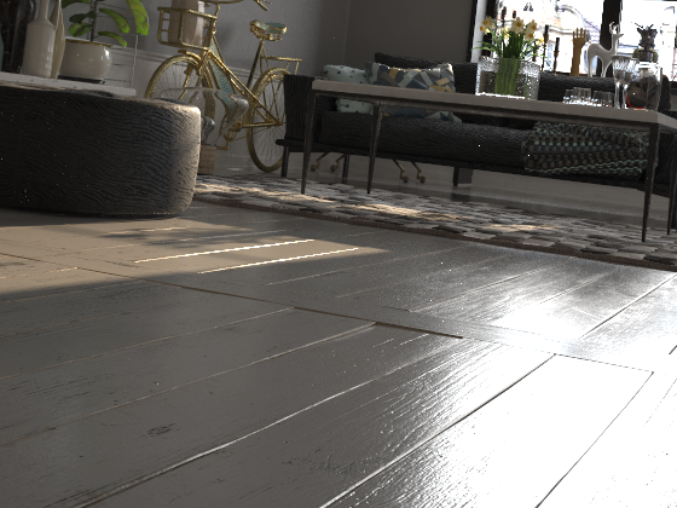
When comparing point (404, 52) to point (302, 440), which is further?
point (404, 52)

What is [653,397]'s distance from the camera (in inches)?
59.3

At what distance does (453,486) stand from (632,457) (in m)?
0.26

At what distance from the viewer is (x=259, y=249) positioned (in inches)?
107

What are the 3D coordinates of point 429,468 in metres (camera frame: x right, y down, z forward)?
(0.09, 0.21, 1.11)

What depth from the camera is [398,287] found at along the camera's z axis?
230 cm

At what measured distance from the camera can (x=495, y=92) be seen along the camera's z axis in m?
4.39

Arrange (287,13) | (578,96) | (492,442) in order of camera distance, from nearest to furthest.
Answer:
(492,442), (578,96), (287,13)

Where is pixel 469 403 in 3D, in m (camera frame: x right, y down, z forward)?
(0.17, 0.19, 1.38)

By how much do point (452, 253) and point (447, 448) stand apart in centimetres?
191

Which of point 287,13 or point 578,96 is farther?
point 287,13

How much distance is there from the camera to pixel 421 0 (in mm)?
7316

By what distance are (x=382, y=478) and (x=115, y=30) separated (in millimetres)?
4532

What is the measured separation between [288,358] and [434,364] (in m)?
0.21

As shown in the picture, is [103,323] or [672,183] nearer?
[103,323]

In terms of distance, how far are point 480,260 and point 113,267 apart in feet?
3.78

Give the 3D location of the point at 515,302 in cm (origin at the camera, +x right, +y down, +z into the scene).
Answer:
(37, 10, 226)

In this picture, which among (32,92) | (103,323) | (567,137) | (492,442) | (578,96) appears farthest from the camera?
(567,137)

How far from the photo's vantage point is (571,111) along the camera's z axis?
3989 millimetres

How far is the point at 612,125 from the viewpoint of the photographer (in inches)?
176

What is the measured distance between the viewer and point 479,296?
90.1 inches

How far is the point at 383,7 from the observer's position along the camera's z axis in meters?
7.43

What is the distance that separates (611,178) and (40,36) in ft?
8.97
